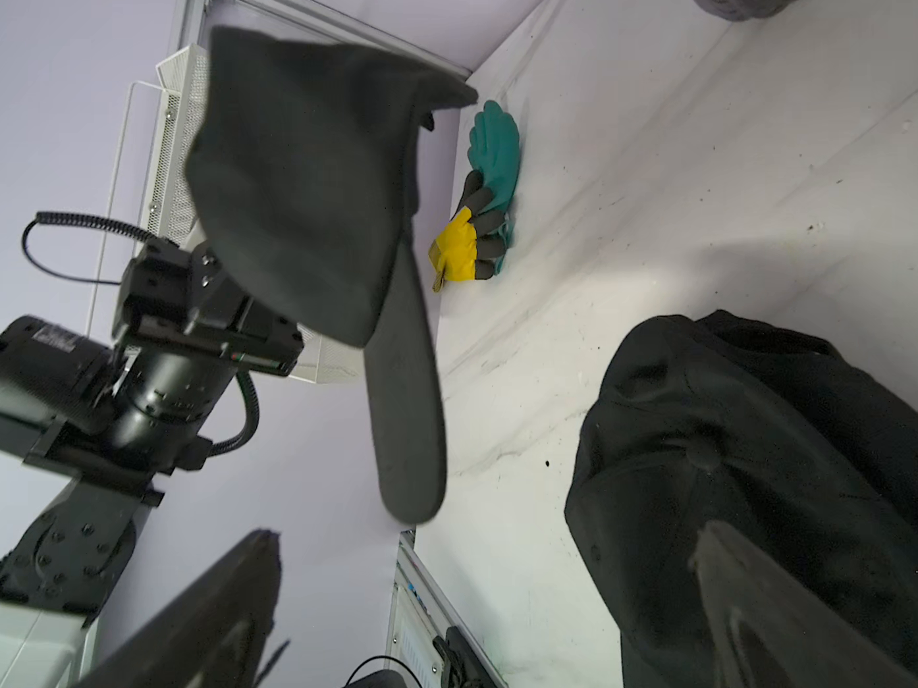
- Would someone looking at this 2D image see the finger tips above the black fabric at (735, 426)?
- No
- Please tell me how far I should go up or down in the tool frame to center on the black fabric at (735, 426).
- 5.0 cm down
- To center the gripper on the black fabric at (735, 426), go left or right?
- Right
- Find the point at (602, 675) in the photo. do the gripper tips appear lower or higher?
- Higher
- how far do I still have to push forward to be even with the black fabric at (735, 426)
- 9.4 cm
